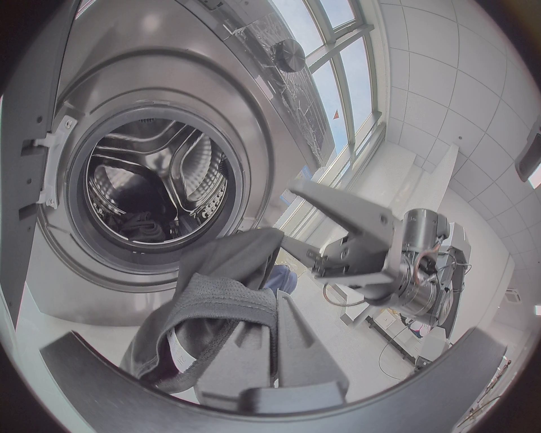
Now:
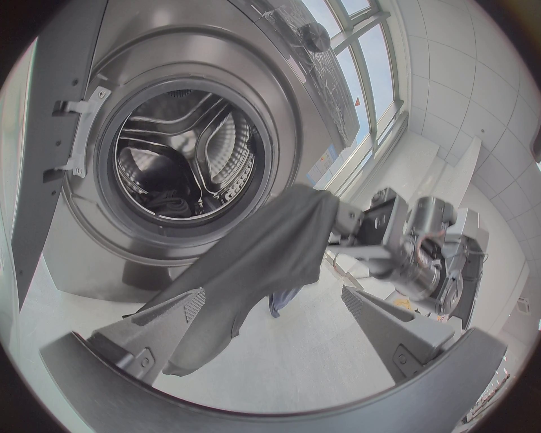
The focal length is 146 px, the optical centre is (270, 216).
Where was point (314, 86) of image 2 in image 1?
[286, 108]
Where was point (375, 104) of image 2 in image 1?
[353, 117]
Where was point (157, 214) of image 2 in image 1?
[130, 239]
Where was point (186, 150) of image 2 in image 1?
[161, 167]
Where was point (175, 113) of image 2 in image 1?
[150, 130]
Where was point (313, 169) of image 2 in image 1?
[286, 192]
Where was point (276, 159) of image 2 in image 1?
[248, 183]
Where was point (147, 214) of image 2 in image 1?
[120, 240]
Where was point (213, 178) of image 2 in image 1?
[189, 195]
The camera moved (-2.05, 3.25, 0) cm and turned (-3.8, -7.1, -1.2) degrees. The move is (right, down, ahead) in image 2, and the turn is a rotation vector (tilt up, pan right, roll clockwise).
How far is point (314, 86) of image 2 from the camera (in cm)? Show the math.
Match in image 1: (286, 108)
Lens distortion: too large to triangulate
Depth ≈ 20.7 cm
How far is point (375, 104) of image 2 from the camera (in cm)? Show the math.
Match in image 1: (353, 117)
Lens distortion: too large to triangulate
Depth ≈ 132.9 cm
